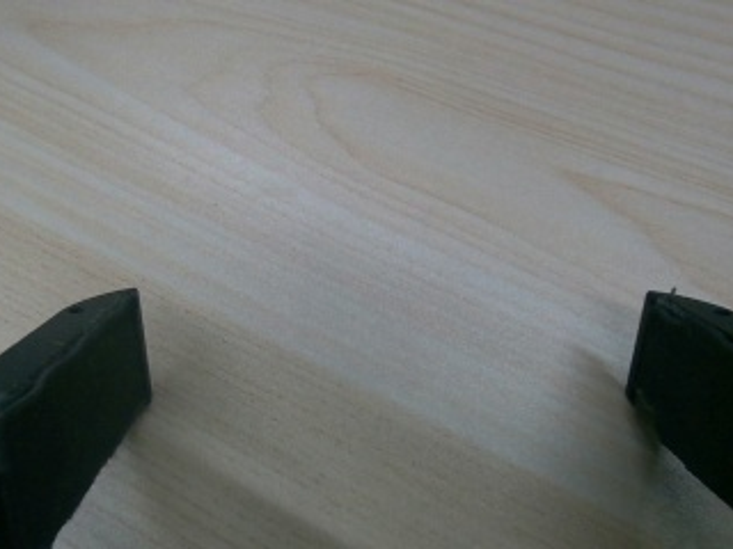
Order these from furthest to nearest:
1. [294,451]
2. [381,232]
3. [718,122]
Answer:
[718,122], [381,232], [294,451]

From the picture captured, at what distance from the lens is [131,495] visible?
88mm

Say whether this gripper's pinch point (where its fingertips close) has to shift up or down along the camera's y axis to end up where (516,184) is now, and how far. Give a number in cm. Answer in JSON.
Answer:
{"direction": "up", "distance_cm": 3.1}

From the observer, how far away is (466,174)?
0.410ft

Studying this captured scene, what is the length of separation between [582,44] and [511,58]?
0.89 inches

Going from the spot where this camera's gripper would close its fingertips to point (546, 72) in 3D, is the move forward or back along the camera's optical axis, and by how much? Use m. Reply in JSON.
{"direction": "forward", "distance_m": 0.030}

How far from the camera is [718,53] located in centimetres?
14.9

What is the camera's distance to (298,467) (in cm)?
9.2

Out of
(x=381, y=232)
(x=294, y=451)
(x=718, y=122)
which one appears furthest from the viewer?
(x=718, y=122)

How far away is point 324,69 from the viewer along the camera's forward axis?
0.139 metres

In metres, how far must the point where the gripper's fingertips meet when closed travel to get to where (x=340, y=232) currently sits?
0.021

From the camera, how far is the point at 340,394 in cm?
9.9

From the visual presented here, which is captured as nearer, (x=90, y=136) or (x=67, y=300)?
(x=67, y=300)

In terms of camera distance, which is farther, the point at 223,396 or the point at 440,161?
the point at 440,161

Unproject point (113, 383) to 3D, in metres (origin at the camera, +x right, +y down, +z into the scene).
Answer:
(-0.037, 0.016, 0.071)

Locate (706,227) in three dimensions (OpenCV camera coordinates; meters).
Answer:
(0.080, -0.011, 0.121)

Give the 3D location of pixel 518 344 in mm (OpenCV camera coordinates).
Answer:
(32, 15, 106)

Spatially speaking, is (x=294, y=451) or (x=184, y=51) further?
(x=184, y=51)

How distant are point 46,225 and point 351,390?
0.081 meters

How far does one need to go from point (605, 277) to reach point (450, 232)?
0.036m

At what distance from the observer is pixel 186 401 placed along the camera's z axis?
0.316ft

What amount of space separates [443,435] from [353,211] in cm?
5.4

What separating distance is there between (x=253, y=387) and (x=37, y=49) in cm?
12.1

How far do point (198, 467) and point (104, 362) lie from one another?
3.3 centimetres

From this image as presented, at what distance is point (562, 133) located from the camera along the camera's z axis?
132 millimetres

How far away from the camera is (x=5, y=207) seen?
11.4 centimetres

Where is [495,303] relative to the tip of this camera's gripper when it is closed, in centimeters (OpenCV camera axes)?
(2.5, -0.2, -0.3)
